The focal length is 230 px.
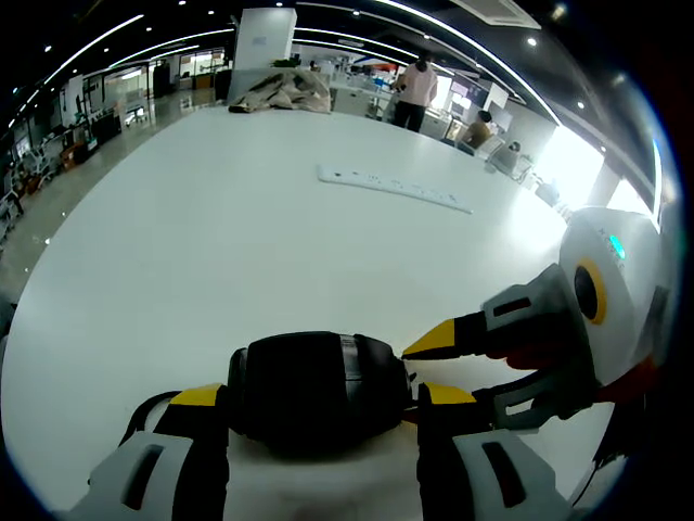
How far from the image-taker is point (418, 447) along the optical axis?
12.5 centimetres

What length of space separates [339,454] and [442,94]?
4.33m

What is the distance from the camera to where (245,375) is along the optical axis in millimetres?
77

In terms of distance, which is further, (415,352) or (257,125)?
(257,125)

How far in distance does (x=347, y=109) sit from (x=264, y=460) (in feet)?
11.23

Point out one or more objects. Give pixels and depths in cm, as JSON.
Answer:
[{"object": "table", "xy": [293, 239], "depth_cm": 23.0}, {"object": "black tape measure", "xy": [315, 392], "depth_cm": 6.8}]

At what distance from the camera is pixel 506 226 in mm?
406

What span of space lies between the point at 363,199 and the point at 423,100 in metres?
2.95

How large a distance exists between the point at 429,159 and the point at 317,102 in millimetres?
477

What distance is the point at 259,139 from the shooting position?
15.63 inches

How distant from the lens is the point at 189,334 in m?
0.15

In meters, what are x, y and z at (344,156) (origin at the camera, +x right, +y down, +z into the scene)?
(0.019, -0.227, 0.401)

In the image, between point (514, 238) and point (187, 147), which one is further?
point (514, 238)

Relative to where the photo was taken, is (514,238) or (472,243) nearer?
(472,243)

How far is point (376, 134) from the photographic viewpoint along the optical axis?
0.58 m

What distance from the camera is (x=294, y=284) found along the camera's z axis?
0.641ft

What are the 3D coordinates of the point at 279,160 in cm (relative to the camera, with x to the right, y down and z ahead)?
(-9.2, -19.2, 34.2)

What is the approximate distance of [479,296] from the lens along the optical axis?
237 millimetres
